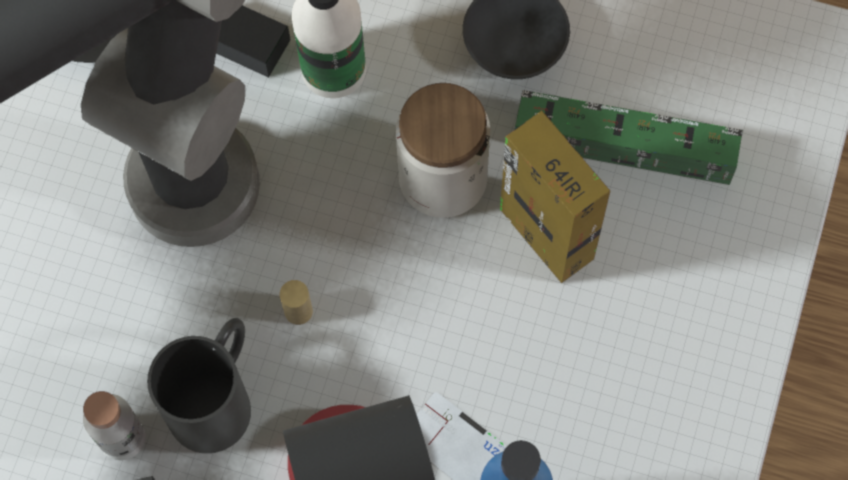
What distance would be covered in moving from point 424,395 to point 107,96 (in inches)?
15.64

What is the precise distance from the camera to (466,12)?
1706mm

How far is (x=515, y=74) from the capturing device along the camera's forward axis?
1.704m

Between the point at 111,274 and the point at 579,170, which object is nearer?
the point at 579,170

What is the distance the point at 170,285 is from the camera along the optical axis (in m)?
1.649

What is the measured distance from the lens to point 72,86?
5.641ft

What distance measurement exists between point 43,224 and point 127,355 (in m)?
0.155

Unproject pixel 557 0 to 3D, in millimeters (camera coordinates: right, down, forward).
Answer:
(129, -231, 1709)

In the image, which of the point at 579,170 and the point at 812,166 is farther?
the point at 812,166

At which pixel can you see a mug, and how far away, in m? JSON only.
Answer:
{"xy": [201, 389], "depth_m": 1.610}

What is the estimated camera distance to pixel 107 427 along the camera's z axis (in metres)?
1.506

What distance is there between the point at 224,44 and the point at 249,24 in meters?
0.031

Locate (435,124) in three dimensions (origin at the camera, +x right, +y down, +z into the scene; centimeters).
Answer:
(1.0, -10.1, 155.5)

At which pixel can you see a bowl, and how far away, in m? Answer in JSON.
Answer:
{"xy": [516, 36], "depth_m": 1.728}

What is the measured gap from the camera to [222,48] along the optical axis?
5.601ft

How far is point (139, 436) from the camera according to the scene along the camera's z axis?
1573mm

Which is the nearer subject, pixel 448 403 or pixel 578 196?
pixel 578 196

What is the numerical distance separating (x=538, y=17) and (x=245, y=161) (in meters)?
0.323

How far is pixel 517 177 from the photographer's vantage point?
1.552 metres
